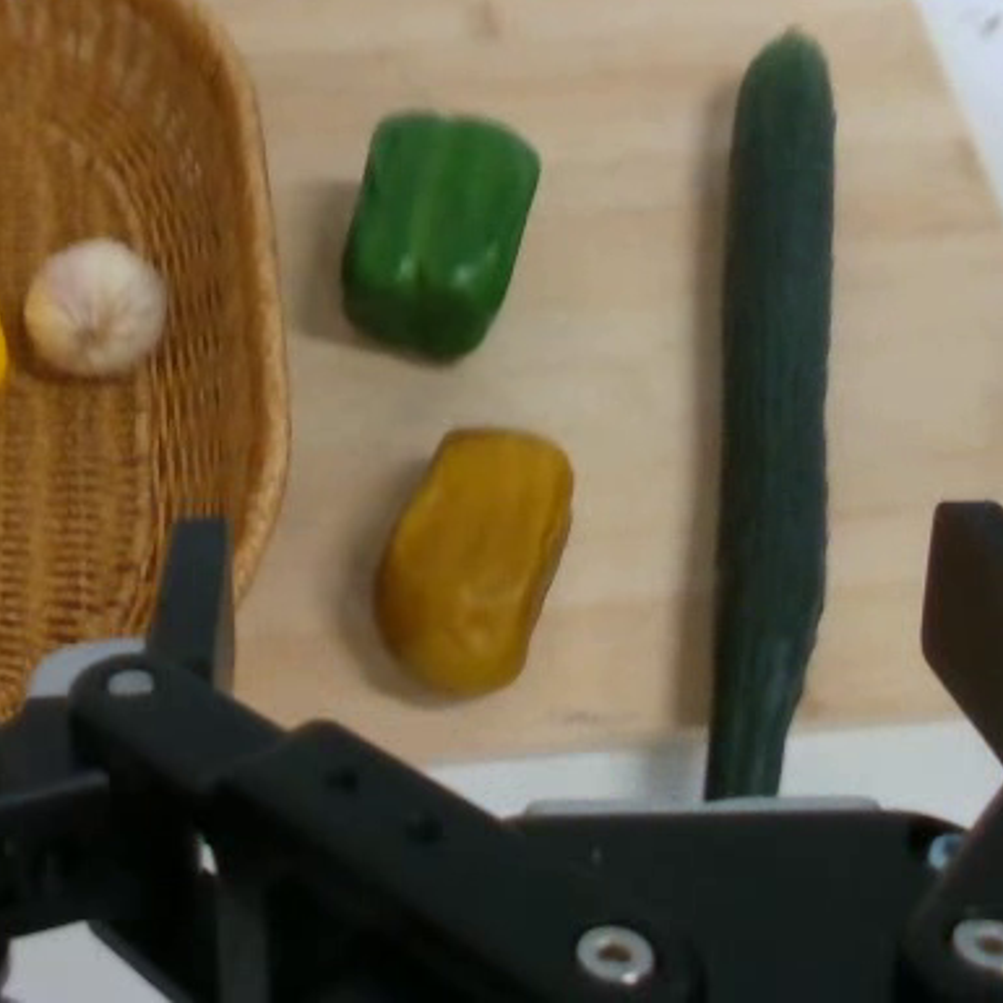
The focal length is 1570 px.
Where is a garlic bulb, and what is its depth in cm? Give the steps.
Pixel: (95, 311)
Edges: (54, 364), (137, 254)
Size in pixels = sqrt((137 - 54)^2 + (364 - 254)^2) = 138 px
Real size ≈ 4.8 cm
Depth = focal length * real size / size in pixels = 1570 * 4.8 / 138 = 54.6 cm
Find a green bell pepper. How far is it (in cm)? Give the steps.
Pixel: (449, 188)
Edges: (406, 348), (466, 116)
Size in pixels = sqrt((466 - 406)^2 + (348 - 116)^2) = 240 px
Real size ≈ 8.7 cm
Depth = focal length * real size / size in pixels = 1570 * 8.7 / 240 = 56.9 cm
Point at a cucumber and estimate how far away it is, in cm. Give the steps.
Pixel: (777, 259)
Edges: (721, 413), (823, 416)
Size in pixels = sqrt((823 - 721)^2 + (416 - 413)^2) = 102 px
Real size ≈ 3.4 cm
Depth = focal length * real size / size in pixels = 1570 * 3.4 / 102 = 52.3 cm
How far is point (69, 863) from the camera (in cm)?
13.2
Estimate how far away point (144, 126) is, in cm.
61.5
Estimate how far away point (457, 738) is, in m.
0.51
